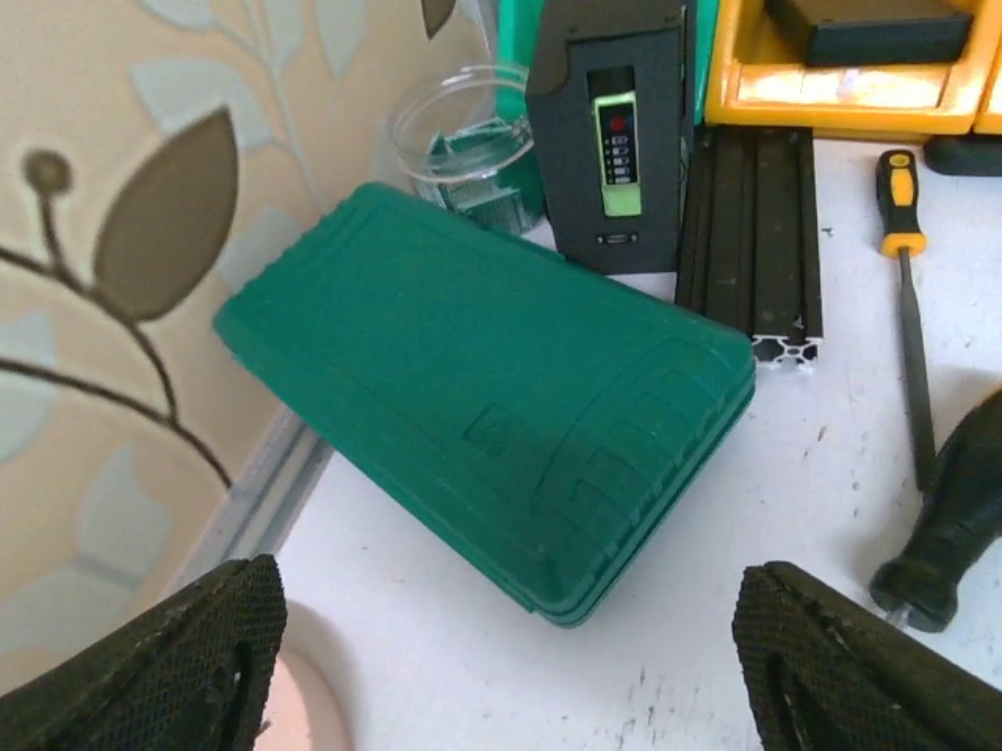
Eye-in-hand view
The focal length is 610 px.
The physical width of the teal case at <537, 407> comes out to 0.119 metres.
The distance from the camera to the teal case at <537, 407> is 0.223 metres.
